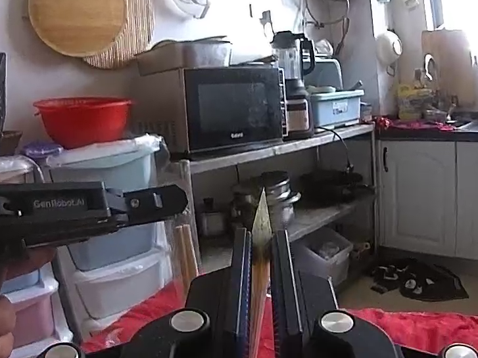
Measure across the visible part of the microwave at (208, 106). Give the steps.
Actual size ≈ 27.0 cm
Edges: (207, 67), (211, 154)
Size in the image = √((211 − 207)² + (154 − 67)²) = 87 px
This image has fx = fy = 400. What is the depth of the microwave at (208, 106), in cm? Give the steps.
Distance from the camera = focal length × actual size / size in the image = 400 × 27.0 / 87 = 124.1 cm
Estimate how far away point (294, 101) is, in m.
1.578
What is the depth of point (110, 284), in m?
1.023
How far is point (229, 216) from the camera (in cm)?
157.5
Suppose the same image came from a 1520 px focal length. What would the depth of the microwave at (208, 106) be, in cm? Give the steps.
Distance from the camera = focal length × actual size / size in the image = 1520 × 27.0 / 87 = 471.7 cm
